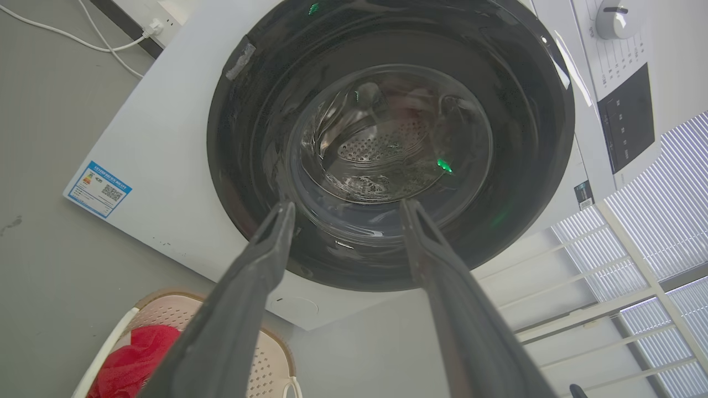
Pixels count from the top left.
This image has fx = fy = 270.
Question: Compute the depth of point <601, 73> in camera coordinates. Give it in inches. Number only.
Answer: 14.7

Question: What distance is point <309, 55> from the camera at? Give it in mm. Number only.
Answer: 311

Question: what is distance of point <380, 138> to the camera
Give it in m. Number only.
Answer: 0.450

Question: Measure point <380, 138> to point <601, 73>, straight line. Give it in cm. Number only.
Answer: 33.1

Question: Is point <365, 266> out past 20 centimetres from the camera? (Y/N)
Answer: Y

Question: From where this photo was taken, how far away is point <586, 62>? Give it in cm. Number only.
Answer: 36.0

